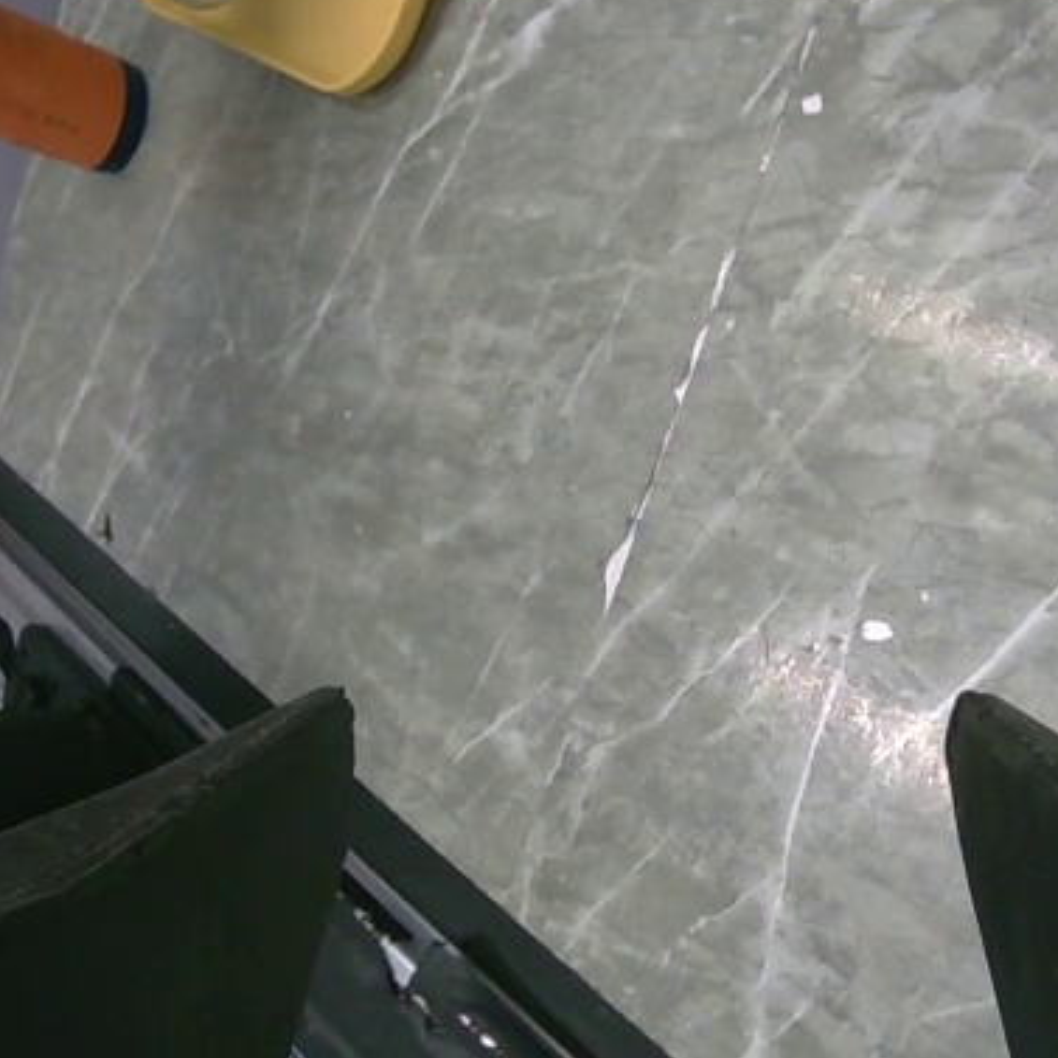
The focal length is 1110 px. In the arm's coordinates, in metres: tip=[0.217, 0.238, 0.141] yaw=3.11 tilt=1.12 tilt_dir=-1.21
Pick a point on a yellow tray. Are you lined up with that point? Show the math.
Yellow tray: pixel (326, 9)
Spot straight below the gripper: (1030, 710)
Error right in the picture ~ -0.269 m
Error up in the picture ~ 0.271 m
Picture right, in the arm's axes = (cos(yaw), sin(yaw)) = (cos(3.11), sin(3.11)) = (-1.000, 0.032)
Picture up, in the arm's axes = (-sin(yaw), cos(yaw)) = (-0.032, -1.000)
Move = error right * picture right + error up * picture up = -0.269 * (-1.000, 0.032) + 0.271 * (-0.032, -1.000) = (0.260, -0.280) m
Goal = tip + move = (0.217, 0.238) + (0.260, -0.280) = (0.477, -0.042) m
Length of the move = sqrt(0.260**2 + (-0.280)**2) = 0.382 m
Lined up (within 0.02 m)? 0.382 >= 0.02, so no
